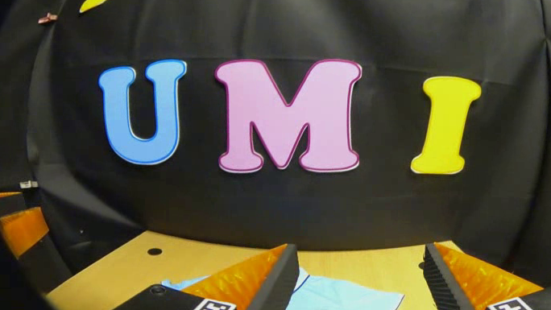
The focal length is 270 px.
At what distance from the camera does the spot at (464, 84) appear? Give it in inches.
20.7 in
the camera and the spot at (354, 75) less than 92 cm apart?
yep
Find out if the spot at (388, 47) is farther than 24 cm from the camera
yep
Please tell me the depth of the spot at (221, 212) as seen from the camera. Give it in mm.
783 mm
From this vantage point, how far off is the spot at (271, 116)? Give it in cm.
64.9 cm
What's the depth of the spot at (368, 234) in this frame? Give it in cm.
72.0 cm
